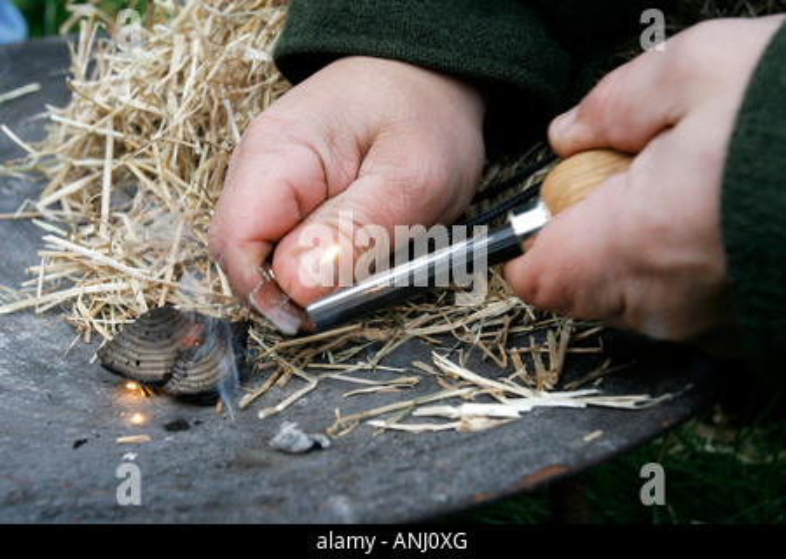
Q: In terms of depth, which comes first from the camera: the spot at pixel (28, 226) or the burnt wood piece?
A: Going with the burnt wood piece.
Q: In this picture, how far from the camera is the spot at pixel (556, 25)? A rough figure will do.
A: Its depth is about 58 centimeters.
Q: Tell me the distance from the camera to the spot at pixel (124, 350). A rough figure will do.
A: It's roughly 48 centimeters from the lens.
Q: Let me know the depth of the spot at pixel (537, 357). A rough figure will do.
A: The camera is 48 centimeters from the spot at pixel (537, 357).
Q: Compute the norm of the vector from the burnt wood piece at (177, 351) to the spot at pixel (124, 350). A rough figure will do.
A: About 2 centimeters.
